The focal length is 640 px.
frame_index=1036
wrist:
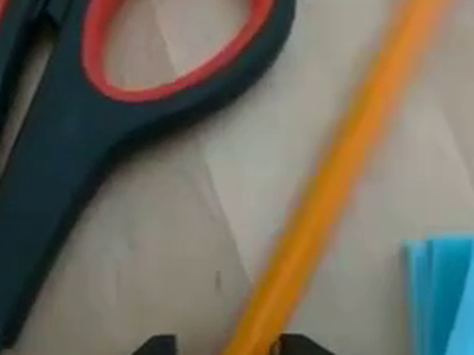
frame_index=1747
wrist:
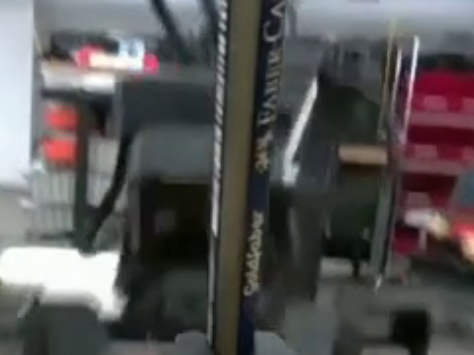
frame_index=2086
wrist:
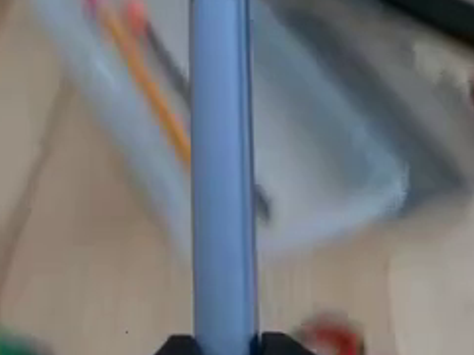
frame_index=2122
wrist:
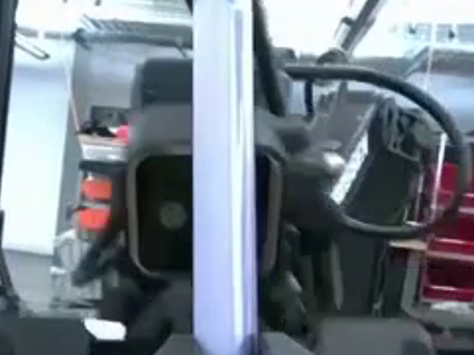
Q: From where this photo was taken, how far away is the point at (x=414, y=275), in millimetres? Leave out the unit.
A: 4057
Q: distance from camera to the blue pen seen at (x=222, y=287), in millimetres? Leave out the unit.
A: 95
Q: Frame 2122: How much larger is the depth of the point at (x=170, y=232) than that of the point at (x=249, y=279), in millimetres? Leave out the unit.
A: 90
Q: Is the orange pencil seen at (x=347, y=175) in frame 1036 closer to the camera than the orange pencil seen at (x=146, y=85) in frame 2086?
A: Yes
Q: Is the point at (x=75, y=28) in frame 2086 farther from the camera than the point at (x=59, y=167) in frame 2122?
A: No
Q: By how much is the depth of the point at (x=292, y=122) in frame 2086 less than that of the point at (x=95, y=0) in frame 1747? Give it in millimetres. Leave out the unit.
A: 4251
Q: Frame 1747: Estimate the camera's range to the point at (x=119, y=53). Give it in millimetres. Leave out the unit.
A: 2745
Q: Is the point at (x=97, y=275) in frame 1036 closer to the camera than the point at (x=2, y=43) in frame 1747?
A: Yes
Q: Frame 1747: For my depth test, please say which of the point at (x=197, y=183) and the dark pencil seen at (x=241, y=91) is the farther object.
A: point at (x=197, y=183)
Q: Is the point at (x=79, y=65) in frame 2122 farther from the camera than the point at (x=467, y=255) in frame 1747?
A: Yes
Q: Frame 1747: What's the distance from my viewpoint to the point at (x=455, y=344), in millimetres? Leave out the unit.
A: 3536
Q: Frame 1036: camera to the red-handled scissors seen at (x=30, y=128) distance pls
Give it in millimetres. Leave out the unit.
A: 94
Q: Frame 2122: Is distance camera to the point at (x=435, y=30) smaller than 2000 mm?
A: No
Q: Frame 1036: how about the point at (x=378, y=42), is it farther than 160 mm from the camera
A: No
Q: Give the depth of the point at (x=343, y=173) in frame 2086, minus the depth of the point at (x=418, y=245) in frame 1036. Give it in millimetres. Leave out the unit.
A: 261
